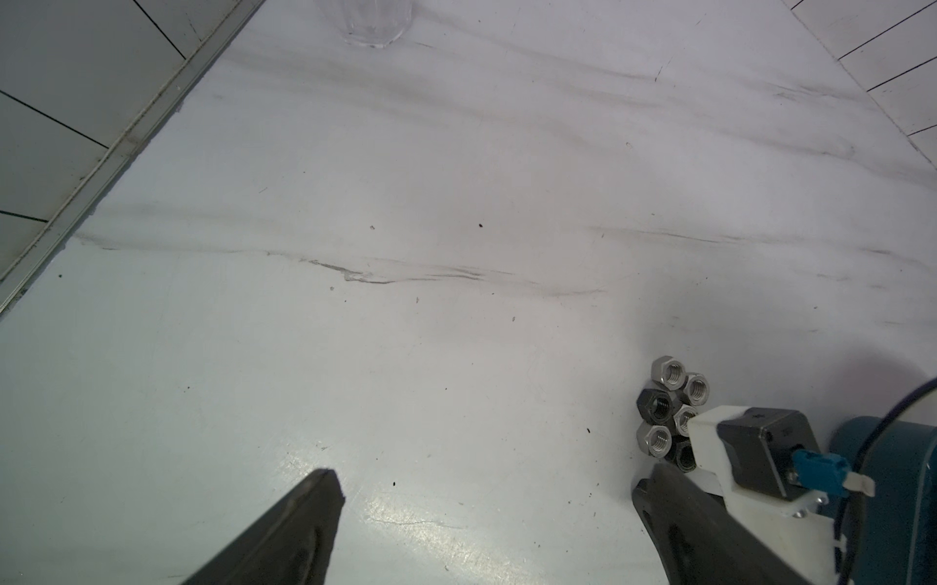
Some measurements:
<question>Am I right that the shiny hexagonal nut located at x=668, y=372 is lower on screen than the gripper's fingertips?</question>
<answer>No.</answer>
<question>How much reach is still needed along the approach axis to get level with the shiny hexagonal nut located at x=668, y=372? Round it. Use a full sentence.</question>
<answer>The axial distance from the jaws to the shiny hexagonal nut located at x=668, y=372 is 15 cm.</answer>
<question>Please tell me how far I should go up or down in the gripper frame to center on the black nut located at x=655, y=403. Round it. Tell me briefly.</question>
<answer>Move the gripper 11 cm down.</answer>
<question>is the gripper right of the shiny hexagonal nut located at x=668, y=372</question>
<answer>No.</answer>
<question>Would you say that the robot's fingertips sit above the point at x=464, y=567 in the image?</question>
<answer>Yes.</answer>
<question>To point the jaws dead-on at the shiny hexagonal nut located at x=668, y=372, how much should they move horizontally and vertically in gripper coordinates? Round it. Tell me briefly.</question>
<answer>The gripper should go 16 cm right and 9 cm down.</answer>
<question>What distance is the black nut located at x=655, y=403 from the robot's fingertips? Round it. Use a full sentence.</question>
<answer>Right now, the black nut located at x=655, y=403 is 23 cm from the gripper tips.</answer>
